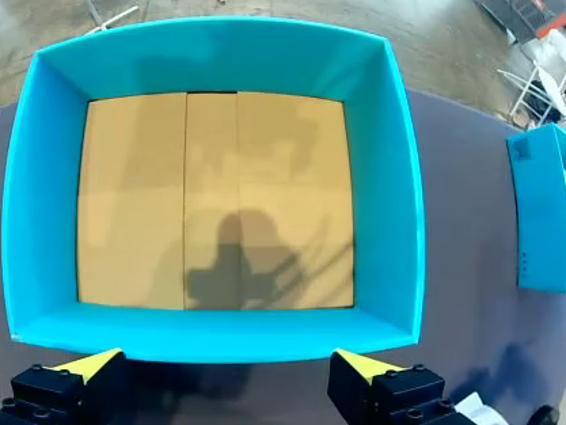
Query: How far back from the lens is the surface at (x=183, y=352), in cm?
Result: 19.0 centimetres.
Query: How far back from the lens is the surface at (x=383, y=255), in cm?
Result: 28.9 centimetres.
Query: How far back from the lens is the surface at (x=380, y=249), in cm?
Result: 29.5 centimetres.
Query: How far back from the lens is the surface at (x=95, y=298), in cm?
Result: 29.0 centimetres.
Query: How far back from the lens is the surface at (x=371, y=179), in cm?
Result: 31.9 centimetres.
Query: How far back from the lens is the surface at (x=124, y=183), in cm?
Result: 31.4 centimetres.
